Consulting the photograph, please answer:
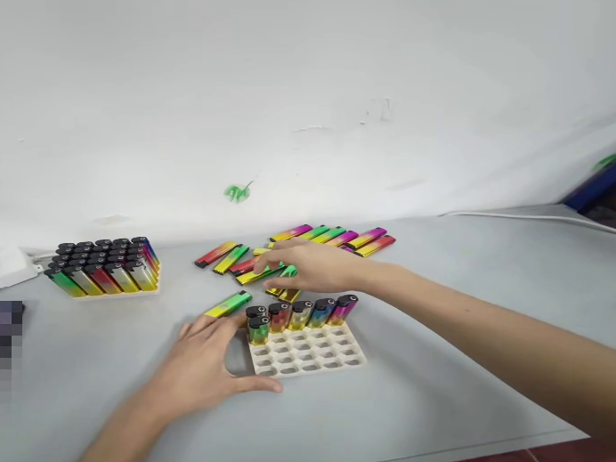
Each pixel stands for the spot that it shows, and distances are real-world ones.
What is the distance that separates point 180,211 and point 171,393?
0.31 m

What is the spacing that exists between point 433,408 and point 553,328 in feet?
0.46

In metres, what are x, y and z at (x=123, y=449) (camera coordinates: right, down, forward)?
(-0.136, 0.220, 0.160)

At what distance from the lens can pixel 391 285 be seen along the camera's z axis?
11.06 inches

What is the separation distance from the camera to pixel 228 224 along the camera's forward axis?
445 mm

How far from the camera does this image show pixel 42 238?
0.36 metres

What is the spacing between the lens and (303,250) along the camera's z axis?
0.32 metres

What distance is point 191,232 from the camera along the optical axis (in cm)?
42.1

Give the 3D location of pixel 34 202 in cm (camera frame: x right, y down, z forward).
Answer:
(-39.6, -6.2, 34.5)

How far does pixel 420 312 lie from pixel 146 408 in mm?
260

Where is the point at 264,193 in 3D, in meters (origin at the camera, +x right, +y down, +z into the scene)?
(-0.067, -0.073, 0.435)

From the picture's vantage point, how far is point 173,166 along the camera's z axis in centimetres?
37.6

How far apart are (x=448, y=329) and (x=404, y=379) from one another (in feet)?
0.32

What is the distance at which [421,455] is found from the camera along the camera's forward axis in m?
0.25

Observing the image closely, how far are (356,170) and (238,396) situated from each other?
1.322ft

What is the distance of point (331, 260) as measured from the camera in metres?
0.30

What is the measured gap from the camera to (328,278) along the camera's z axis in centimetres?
30.1
